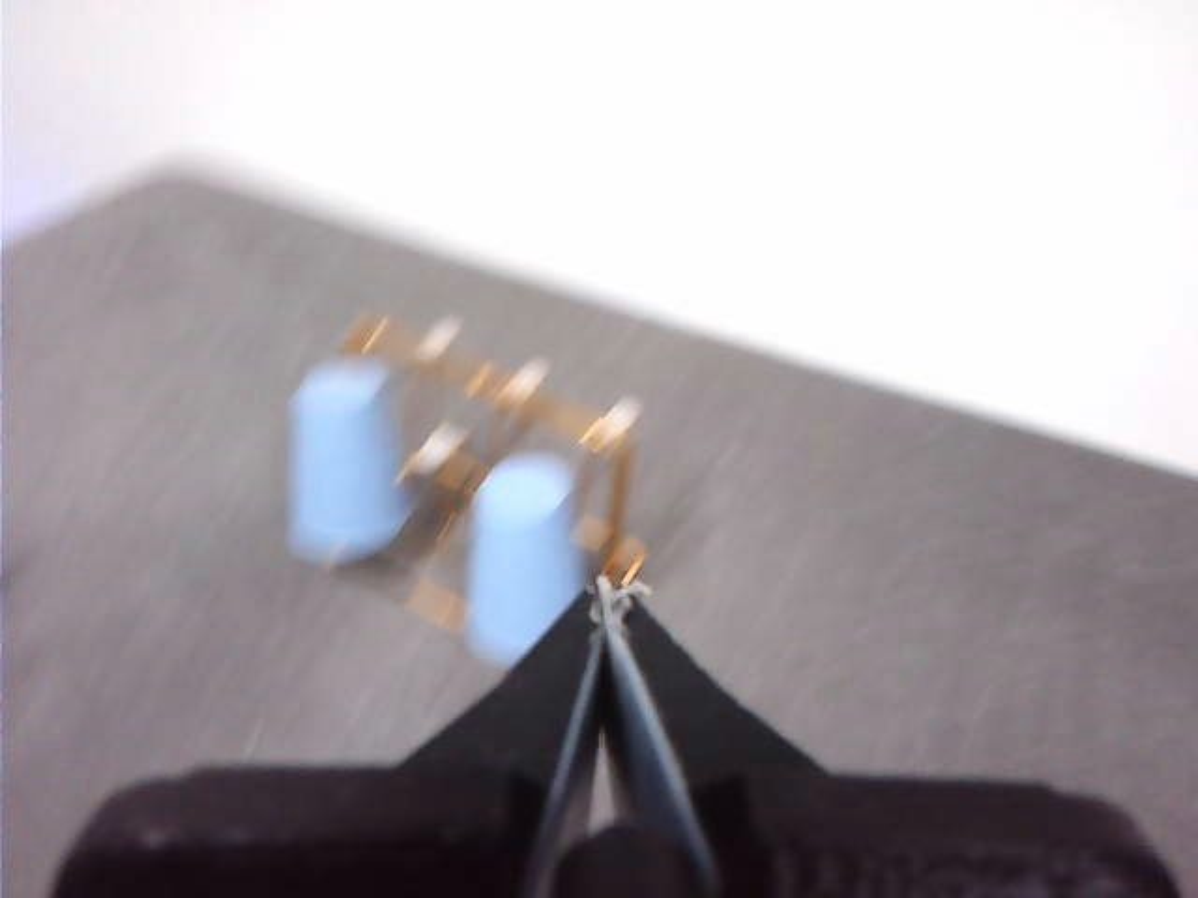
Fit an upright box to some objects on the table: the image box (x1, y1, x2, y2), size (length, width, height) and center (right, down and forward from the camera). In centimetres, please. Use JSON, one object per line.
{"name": "blue cup", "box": [288, 357, 412, 563], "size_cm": [10.3, 6.5, 17.4], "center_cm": [-18.5, 2.8, 59.1]}

